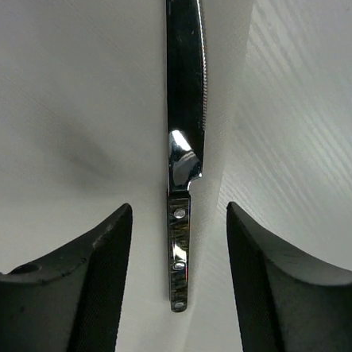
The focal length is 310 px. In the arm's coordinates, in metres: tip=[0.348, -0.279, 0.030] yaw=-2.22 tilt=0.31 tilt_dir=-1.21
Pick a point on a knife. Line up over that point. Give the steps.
Knife: at (183, 114)
Going straight down, the gripper lands at: (172, 184)
Offset right in the image ≈ 0.005 m
Offset up in the image ≈ 0.039 m
Image right, in the arm's axes = (cos(yaw), sin(yaw)) = (cos(-2.22), sin(-2.22)) = (-0.605, -0.797)
Image up, in the arm's axes = (-sin(yaw), cos(yaw)) = (0.797, -0.605)
Move = offset right · image right + offset up · image up = 0.005 · (-0.605, -0.797) + 0.039 · (0.797, -0.605) = (0.028, -0.028) m
Goal = tip + move = (0.348, -0.279) + (0.028, -0.028) = (0.376, -0.307) m
Distance to move = √(0.028² + (-0.028)²) = 0.040 m
Already lined up (within 0.02 m)? 0.040 ≥ 0.02, so no
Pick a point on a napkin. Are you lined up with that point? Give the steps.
Napkin: at (40, 90)
Going straight down, the gripper lands at: (172, 184)
Offset right in the image ≈ -0.051 m
Offset up in the image ≈ 0.054 m
Image right, in the arm's axes = (cos(yaw), sin(yaw)) = (cos(-2.22), sin(-2.22)) = (-0.605, -0.797)
Image up, in the arm's axes = (-sin(yaw), cos(yaw)) = (0.797, -0.605)
Move = offset right · image right + offset up · image up = -0.051 · (-0.605, -0.797) + 0.054 · (0.797, -0.605) = (0.074, 0.008) m
Goal = tip + move = (0.348, -0.279) + (0.074, 0.008) = (0.422, -0.271) m
Distance to move = √(0.074² + 0.008²) = 0.074 m
Lined up (within 0.02 m)? 0.074 ≥ 0.02, so no
